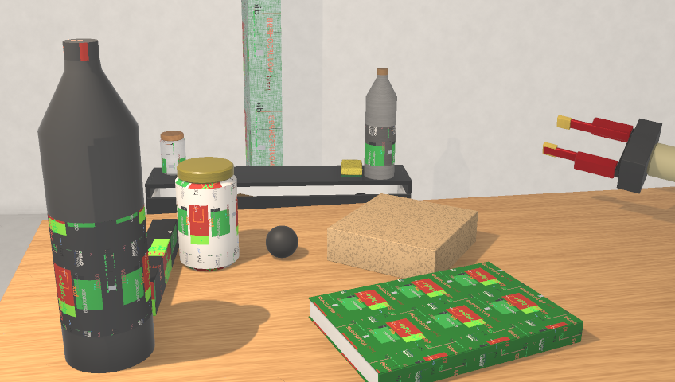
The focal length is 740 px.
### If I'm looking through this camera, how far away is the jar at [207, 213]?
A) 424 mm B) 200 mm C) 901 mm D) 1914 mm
C)

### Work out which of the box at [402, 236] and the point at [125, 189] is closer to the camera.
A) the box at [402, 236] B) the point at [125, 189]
B)

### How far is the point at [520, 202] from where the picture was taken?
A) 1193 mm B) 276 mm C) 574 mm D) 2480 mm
A)

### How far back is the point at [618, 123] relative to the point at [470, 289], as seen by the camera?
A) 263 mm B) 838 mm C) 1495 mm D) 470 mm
A)

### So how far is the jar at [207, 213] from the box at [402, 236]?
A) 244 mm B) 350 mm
A)

